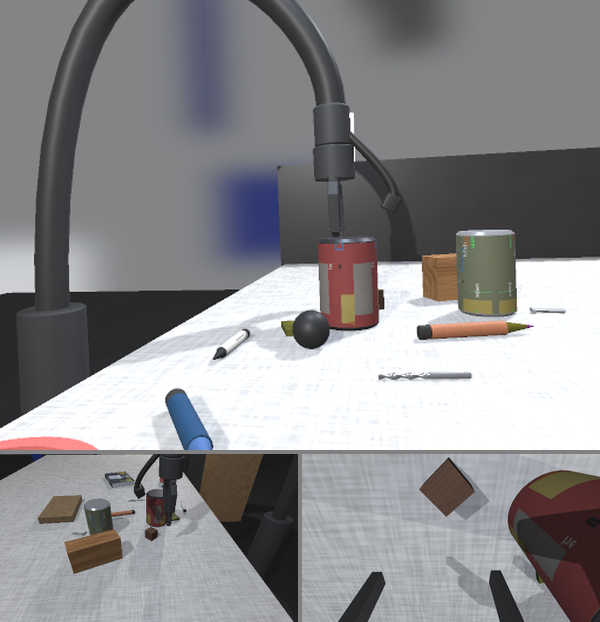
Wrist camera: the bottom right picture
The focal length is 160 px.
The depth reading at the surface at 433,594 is eight inches.
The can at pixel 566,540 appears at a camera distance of three inches.
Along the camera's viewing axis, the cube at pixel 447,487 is four inches out.
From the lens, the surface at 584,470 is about five inches away.
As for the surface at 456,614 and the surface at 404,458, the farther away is the surface at 456,614.
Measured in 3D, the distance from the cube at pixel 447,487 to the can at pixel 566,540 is three inches.
